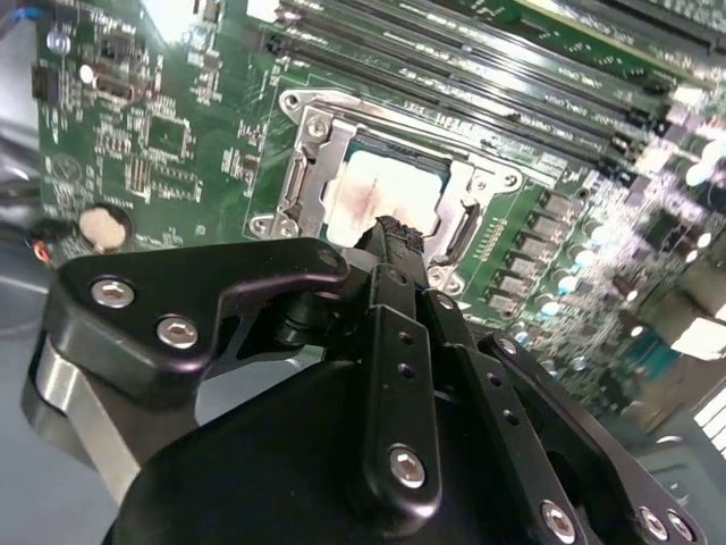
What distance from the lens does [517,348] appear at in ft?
0.394

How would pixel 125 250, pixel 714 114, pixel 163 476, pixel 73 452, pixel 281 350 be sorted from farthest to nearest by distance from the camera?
pixel 125 250, pixel 714 114, pixel 281 350, pixel 73 452, pixel 163 476

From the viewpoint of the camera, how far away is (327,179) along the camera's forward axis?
7.17 inches

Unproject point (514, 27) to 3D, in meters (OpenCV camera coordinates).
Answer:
(0.051, -0.081, 0.149)

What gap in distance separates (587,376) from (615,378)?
0.046 feet

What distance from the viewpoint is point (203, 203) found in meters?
0.197

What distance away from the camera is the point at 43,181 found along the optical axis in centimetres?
19.4

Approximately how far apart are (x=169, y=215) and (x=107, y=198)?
0.090ft

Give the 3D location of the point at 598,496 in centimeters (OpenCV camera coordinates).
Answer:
(4.6, 4.4, 8.6)

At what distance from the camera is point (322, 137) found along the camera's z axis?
17.4 cm

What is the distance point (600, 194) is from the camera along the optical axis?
190 mm

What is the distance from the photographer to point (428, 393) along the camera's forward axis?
0.079 metres

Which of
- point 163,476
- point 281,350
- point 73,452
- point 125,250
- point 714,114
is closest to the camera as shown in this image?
point 163,476

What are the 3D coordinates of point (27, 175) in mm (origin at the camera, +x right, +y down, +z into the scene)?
(-155, -44, 207)

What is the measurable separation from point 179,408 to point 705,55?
19.6cm

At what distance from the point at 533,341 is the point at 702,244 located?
8.4cm

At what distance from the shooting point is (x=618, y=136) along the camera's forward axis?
0.172 metres

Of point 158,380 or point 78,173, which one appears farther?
point 78,173

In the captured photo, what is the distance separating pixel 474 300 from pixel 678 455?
0.111 meters

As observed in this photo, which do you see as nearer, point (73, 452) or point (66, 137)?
point (73, 452)

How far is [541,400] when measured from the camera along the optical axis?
0.102 m

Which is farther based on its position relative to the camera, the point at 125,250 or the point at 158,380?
the point at 125,250
